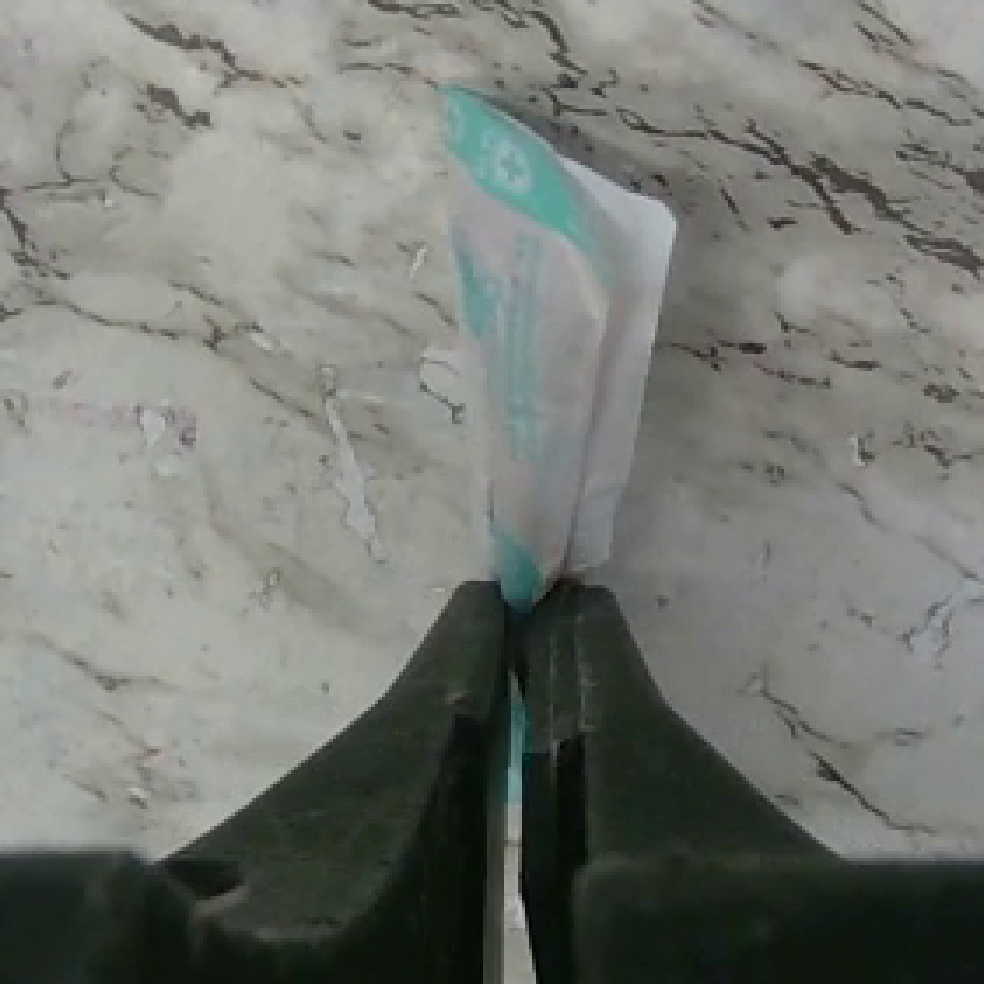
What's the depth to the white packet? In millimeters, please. 129
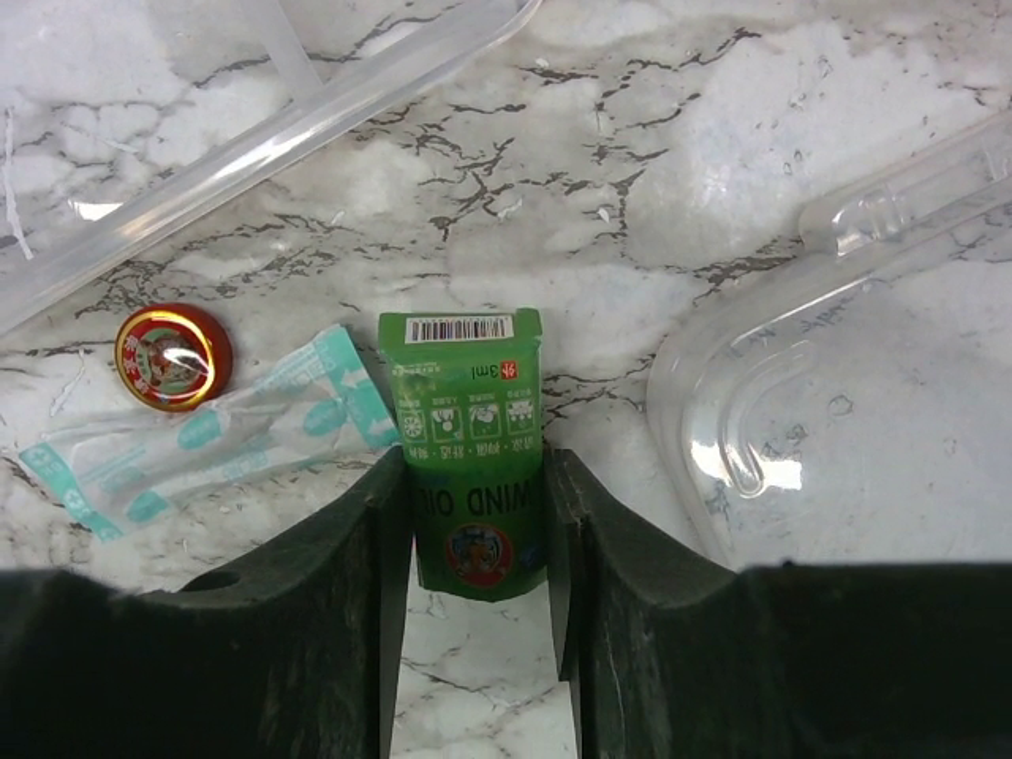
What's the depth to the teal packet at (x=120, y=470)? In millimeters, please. 150
